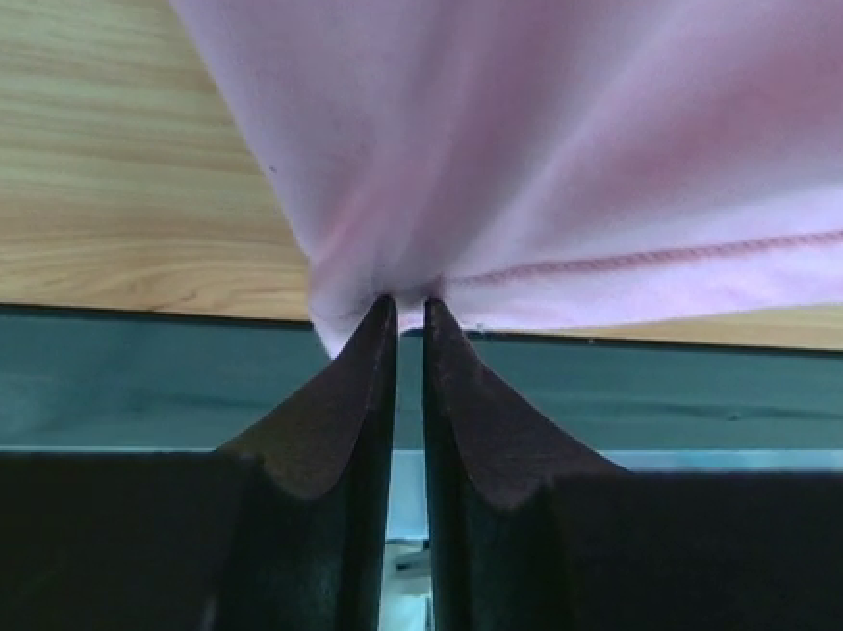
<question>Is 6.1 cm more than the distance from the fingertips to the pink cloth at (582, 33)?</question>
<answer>No.</answer>
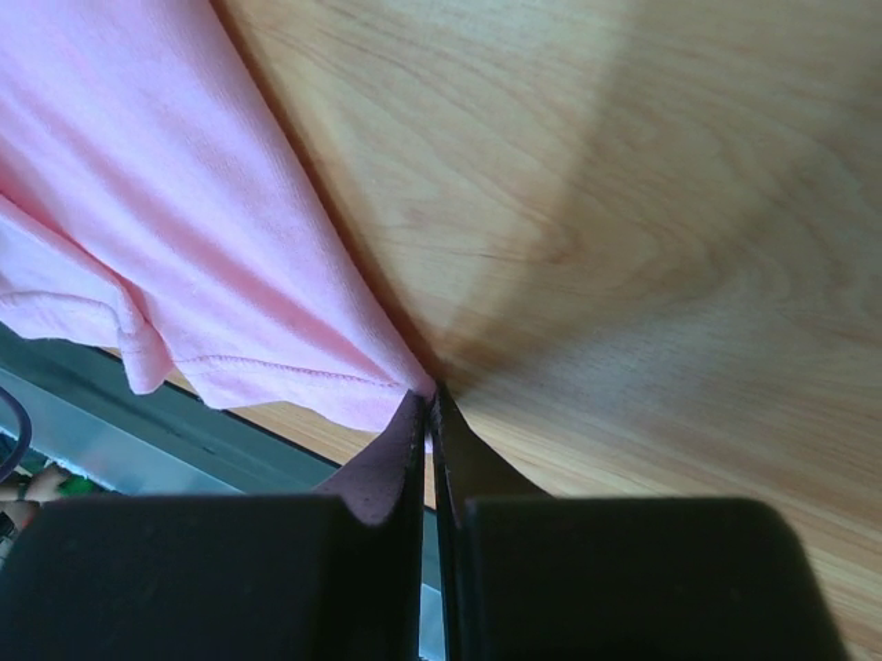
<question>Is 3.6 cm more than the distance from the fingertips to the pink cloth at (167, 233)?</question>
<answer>No.</answer>
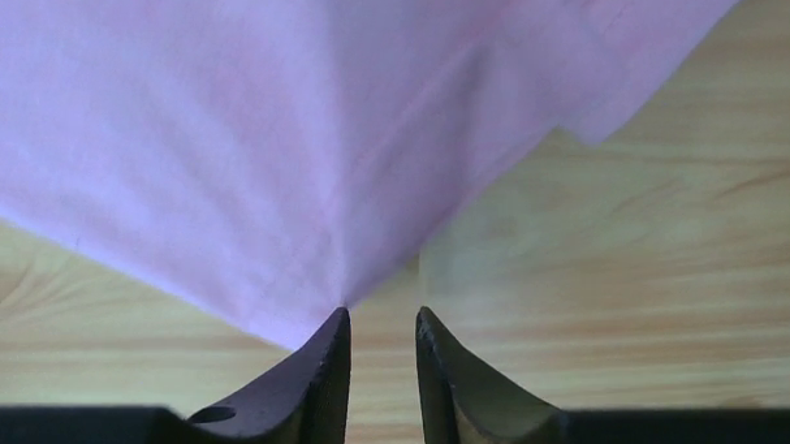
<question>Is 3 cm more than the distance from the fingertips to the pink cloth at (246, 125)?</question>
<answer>No.</answer>
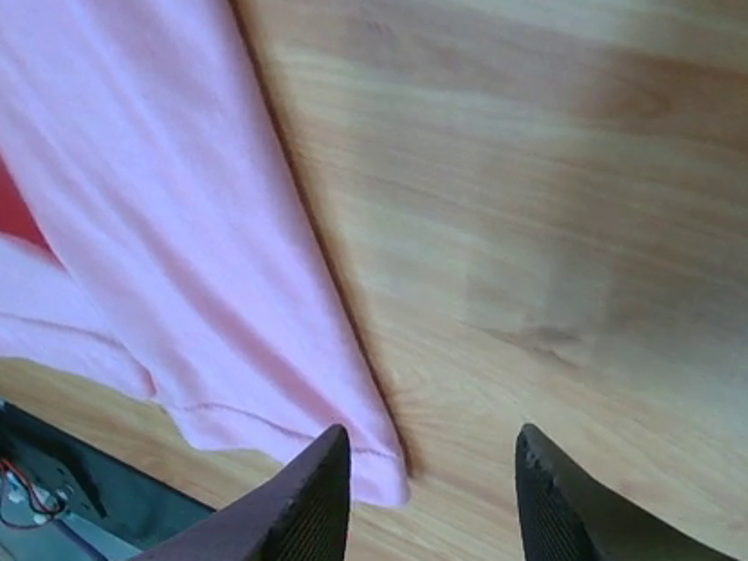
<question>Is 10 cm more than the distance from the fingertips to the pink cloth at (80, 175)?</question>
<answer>No.</answer>
